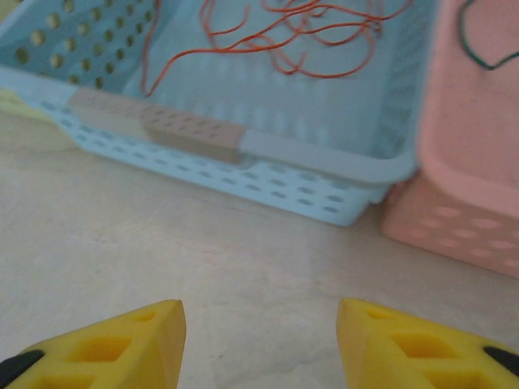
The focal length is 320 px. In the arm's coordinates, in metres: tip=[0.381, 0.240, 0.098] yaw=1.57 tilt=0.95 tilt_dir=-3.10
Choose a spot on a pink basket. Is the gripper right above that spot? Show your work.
Pink basket: pixel (454, 219)
Where the gripper would land: (270, 338)
Offset right in the picture: about 0.081 m
Offset up in the picture: about 0.042 m
Picture right, in the arm's axes = (cos(yaw), sin(yaw)) = (cos(1.57), sin(1.57)) = (0.001, 1.000)
Picture up, in the arm's axes = (-sin(yaw), cos(yaw)) = (-1.000, 0.001)
Move = offset right * picture right + offset up * picture up = 0.081 * (0.001, 1.000) + 0.042 * (-1.000, 0.001) = (-0.042, 0.081) m
New position = tip + move = (0.381, 0.240) + (-0.042, 0.081) = (0.339, 0.321) m
Length of the move = sqrt((-0.042)^2 + 0.081^2) = 0.091 m
Lined up (within 0.02 m)? 0.091 >= 0.02, so no
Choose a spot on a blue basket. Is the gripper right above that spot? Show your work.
Blue basket: pixel (324, 158)
Where the gripper would land: (270, 338)
Offset right in the picture: about 0.024 m
Offset up in the picture: about 0.053 m
Picture right, in the arm's axes = (cos(yaw), sin(yaw)) = (cos(1.57), sin(1.57)) = (0.001, 1.000)
Picture up, in the arm's axes = (-sin(yaw), cos(yaw)) = (-1.000, 0.001)
Move = offset right * picture right + offset up * picture up = 0.024 * (0.001, 1.000) + 0.053 * (-1.000, 0.001) = (-0.053, 0.024) m
New position = tip + move = (0.381, 0.240) + (-0.053, 0.024) = (0.328, 0.264) m
Length of the move = sqrt((-0.053)^2 + 0.024^2) = 0.058 m
Lined up (within 0.02 m)? 0.058 >= 0.02, so no
